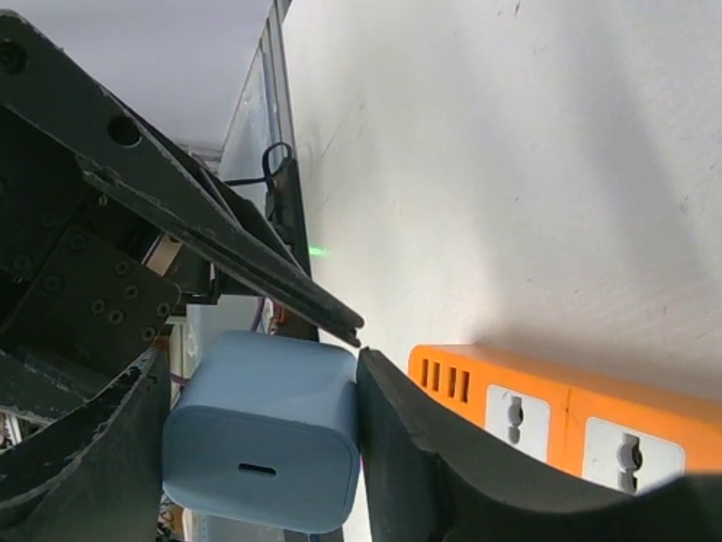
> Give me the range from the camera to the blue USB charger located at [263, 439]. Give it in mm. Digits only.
128
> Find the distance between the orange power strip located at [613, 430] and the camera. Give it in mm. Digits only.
197
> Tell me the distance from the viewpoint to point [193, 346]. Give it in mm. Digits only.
957
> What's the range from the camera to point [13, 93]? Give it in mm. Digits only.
147
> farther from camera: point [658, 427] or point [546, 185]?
point [546, 185]
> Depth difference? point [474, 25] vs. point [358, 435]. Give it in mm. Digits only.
199
